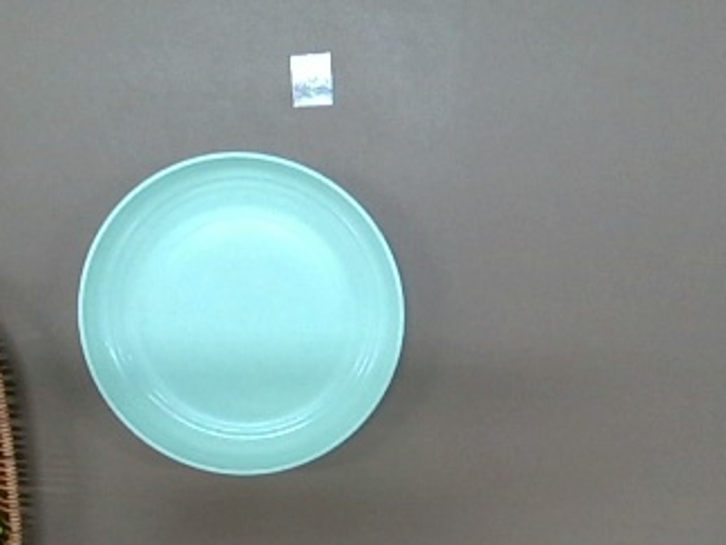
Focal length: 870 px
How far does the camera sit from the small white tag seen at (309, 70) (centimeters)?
52cm.
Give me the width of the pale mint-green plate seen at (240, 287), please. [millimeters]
197mm.
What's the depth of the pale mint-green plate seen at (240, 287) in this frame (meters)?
0.54m.
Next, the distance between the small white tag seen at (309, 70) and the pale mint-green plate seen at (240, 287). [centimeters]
14cm.
